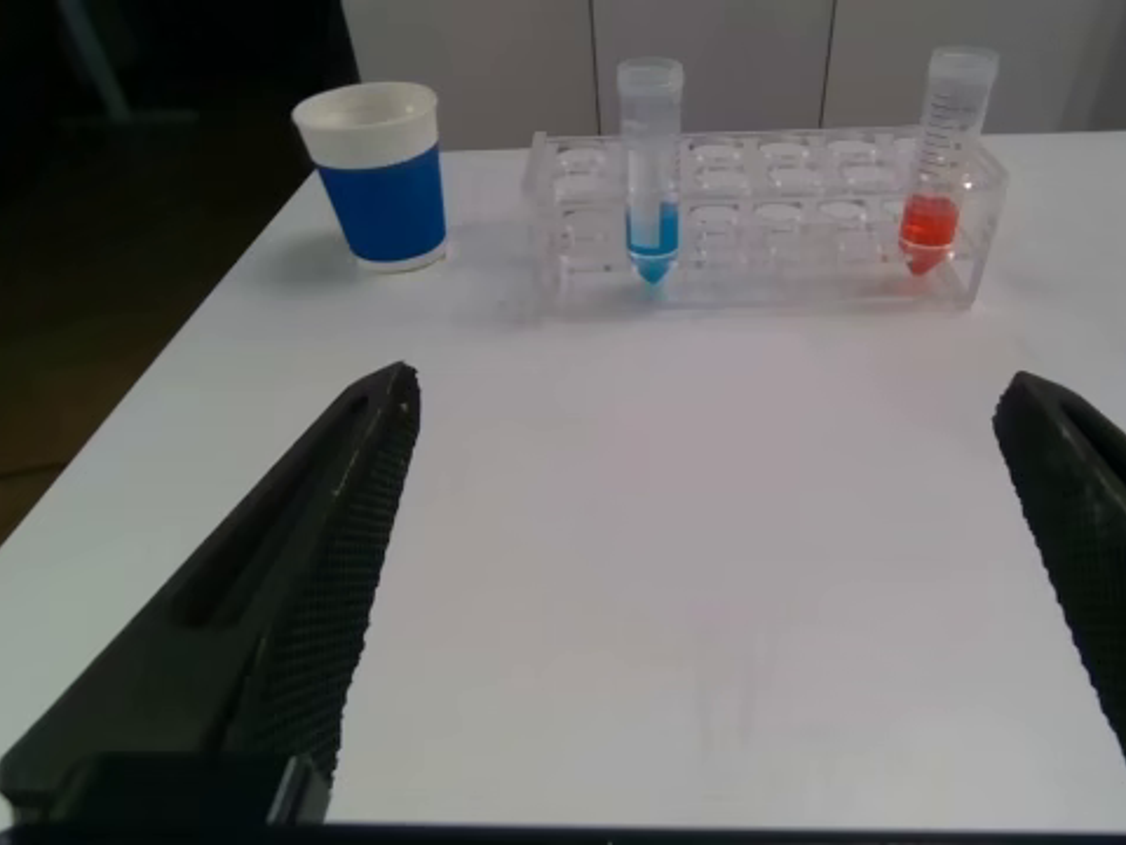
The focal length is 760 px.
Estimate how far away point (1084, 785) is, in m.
0.220
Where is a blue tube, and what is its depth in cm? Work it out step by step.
Position in the image: (650, 174)
Edges: (649, 59), (649, 282)
Span in pixels = 282 − 59 = 223 px
Real span ≈ 10.8 cm
Depth = focal length × real span ÷ span in pixels = 760 × 10.8 ÷ 223 = 36.8 cm
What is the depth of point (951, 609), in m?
0.267
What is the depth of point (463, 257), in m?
0.474
